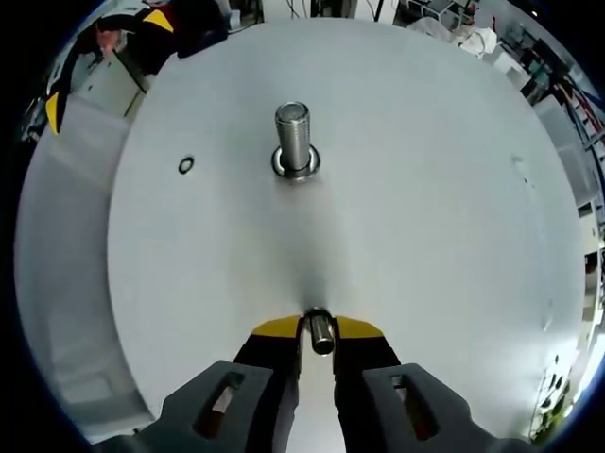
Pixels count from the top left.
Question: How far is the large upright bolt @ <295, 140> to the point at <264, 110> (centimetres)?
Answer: 10.2 cm.

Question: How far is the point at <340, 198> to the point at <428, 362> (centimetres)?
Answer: 15.9 cm.

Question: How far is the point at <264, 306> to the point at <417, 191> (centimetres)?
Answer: 15.3 cm.

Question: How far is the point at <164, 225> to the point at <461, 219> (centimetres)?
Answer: 27.0 cm.

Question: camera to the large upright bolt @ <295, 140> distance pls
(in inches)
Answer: 4.2 in.

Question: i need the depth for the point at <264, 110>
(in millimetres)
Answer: 172 mm.

